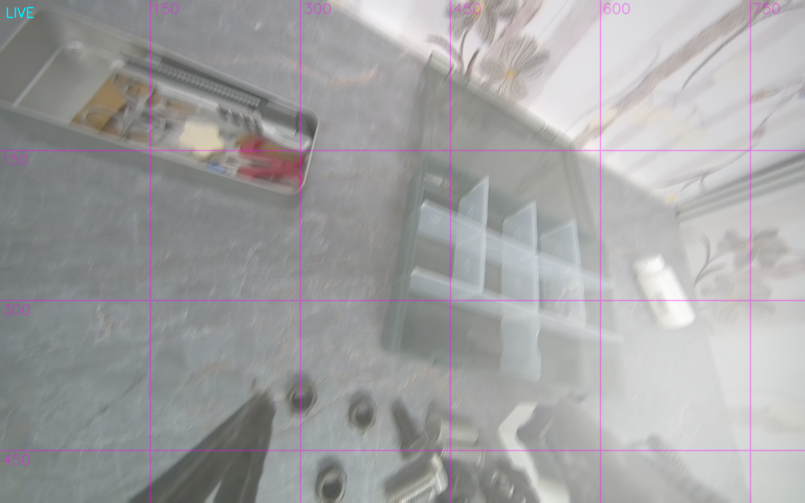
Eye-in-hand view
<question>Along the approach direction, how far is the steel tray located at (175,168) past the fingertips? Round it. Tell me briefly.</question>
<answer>0.16 m in the pointing direction.</answer>
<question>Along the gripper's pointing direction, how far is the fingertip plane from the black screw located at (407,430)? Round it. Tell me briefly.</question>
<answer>Around 0.09 m forward.</answer>
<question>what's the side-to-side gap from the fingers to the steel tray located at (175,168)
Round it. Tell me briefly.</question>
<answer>Maybe 0.18 m left.</answer>
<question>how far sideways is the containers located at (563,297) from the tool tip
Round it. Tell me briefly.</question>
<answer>Around 0.19 m right.</answer>
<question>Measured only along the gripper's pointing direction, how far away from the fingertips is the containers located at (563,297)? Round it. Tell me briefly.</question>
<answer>Around 0.22 m forward.</answer>
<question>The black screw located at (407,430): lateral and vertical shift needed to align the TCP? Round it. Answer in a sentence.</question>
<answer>Shift 0.00 m left and 0.15 m down.</answer>
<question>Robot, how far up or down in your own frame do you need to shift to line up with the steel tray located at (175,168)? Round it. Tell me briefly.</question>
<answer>Should be 0.04 m up.</answer>
